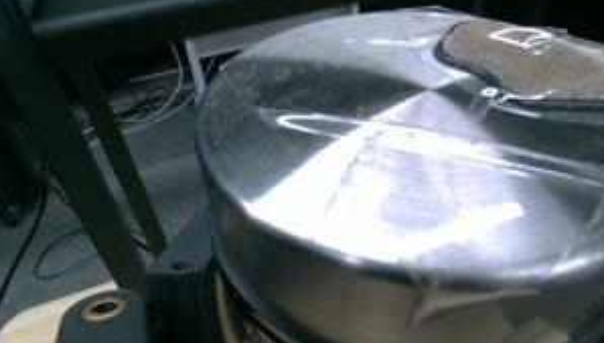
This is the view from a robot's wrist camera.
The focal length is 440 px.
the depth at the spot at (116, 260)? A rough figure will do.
About 19 cm.

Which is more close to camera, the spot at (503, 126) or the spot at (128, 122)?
The spot at (503, 126).

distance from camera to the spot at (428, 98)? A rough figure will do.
About 7 cm.

